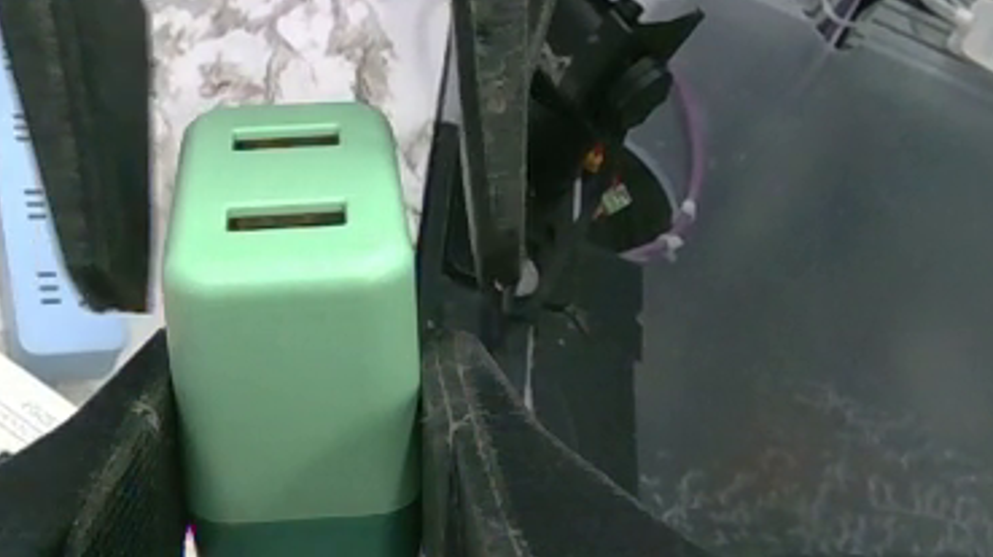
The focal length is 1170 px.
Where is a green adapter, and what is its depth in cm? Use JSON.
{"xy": [289, 243], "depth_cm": 11.9}
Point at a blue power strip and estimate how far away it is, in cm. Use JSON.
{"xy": [68, 343], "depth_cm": 46.3}
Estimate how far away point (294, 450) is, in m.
0.123
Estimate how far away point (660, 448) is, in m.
0.574
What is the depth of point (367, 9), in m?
0.702
